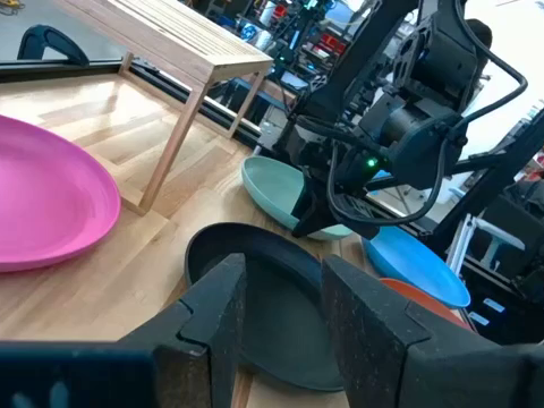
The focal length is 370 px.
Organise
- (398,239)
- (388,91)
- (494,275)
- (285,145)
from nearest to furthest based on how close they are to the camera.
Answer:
(388,91) → (398,239) → (285,145) → (494,275)

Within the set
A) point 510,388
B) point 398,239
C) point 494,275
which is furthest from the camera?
point 494,275

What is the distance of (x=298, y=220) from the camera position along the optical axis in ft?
1.630

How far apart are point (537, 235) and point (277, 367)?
1852mm

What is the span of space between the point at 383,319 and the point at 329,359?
0.932 ft

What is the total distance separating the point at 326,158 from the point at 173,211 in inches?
7.28

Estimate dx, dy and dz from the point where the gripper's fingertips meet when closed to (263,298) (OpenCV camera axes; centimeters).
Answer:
(-1.4, 7.2, 24.6)

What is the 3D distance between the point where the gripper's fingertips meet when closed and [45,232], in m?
0.252

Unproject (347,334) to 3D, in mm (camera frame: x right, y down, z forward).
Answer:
(17, 30, 86)

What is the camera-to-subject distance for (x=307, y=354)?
322 millimetres

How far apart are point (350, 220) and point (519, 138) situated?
18.26 inches

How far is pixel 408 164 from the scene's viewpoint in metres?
0.356

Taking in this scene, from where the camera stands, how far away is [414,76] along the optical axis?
1.275 ft

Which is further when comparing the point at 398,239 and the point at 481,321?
the point at 481,321

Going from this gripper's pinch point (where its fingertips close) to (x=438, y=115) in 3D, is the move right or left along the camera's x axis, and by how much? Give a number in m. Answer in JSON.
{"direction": "right", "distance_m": 0.149}

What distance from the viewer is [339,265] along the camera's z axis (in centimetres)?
9.7

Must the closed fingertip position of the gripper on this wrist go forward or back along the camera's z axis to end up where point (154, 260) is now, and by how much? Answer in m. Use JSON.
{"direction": "forward", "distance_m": 0.220}

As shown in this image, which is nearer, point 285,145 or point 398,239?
point 398,239

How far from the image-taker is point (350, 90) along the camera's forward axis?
65.2 centimetres

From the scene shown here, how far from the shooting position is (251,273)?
14.94 inches

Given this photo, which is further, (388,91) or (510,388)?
(388,91)

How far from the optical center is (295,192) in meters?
0.644

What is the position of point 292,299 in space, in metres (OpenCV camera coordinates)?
(0.021, 0.099, 0.380)

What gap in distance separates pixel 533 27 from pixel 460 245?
12.099 ft

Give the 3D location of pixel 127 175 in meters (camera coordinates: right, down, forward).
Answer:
(-0.170, -0.034, 0.423)

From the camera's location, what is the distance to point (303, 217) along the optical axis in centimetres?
48.0

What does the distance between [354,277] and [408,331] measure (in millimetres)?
25
